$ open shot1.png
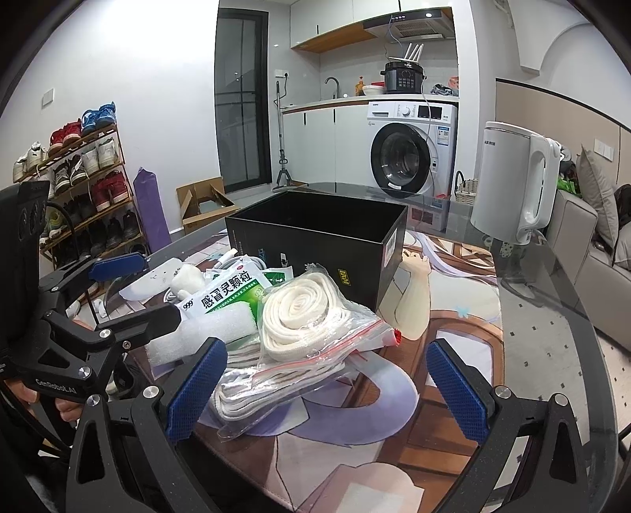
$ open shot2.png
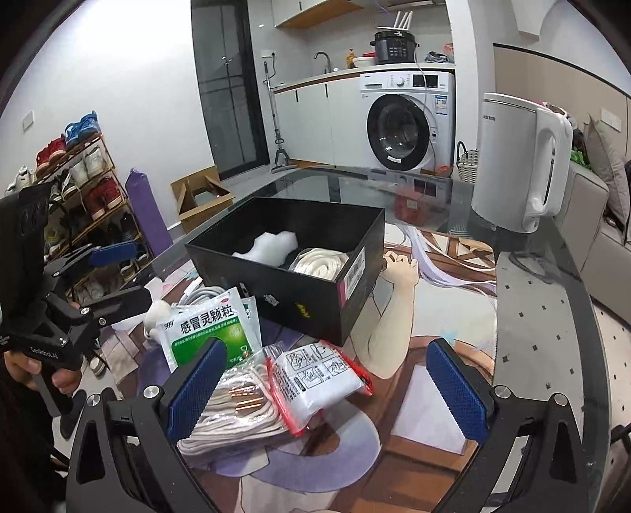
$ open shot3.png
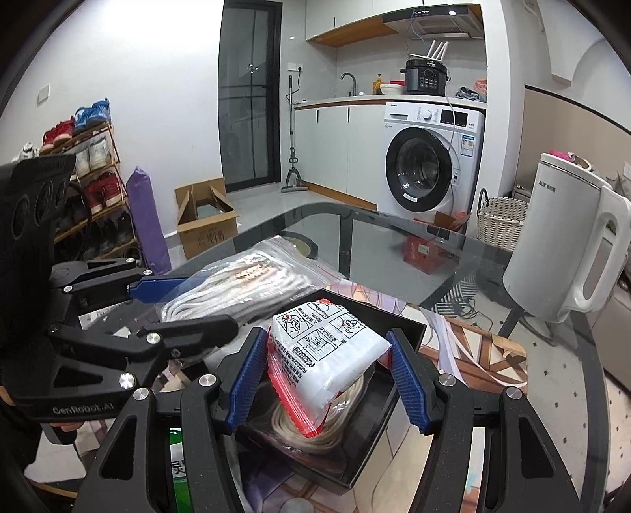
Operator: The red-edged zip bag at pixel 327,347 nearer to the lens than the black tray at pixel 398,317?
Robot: Yep
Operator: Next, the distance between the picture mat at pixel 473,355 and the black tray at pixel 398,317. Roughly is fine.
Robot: 0.13 m
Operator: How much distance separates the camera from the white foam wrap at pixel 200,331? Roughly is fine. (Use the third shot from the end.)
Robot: Roughly 0.15 m.
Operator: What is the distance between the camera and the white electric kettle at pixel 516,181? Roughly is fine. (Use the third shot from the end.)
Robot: Close to 0.31 m.
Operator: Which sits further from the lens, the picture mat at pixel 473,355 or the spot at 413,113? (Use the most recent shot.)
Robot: Farther: the spot at 413,113
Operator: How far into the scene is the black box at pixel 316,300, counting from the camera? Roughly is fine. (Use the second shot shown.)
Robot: Close to 0.17 m.
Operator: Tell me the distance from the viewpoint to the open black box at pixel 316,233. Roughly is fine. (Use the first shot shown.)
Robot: The depth is 0.20 m.
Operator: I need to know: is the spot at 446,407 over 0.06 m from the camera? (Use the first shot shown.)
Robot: Yep
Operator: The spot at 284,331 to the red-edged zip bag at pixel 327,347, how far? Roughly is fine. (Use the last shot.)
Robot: Looks like 0.02 m.
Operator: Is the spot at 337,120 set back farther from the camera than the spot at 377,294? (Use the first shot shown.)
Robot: Yep
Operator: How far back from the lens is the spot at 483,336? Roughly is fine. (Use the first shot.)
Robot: Somewhere near 0.19 m.
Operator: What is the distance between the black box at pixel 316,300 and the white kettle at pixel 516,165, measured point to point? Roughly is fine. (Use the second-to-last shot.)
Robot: Close to 0.36 m.
